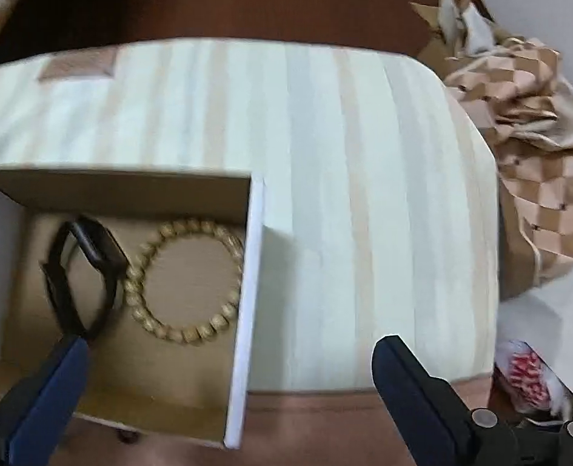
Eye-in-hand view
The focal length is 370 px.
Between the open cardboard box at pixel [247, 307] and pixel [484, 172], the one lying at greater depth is pixel [484, 172].
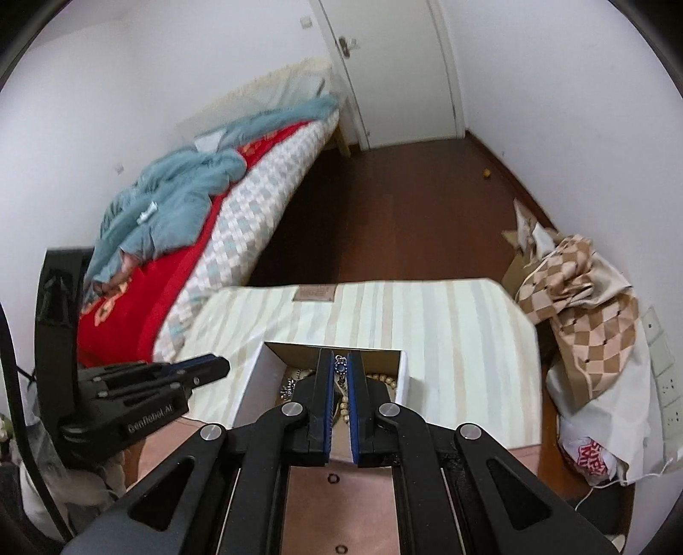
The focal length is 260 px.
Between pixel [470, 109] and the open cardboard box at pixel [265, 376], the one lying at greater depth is pixel [470, 109].
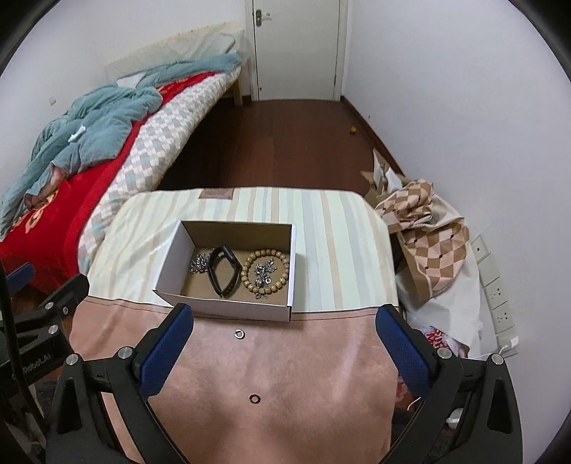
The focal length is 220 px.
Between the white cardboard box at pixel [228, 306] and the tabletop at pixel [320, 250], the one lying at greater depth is the tabletop.
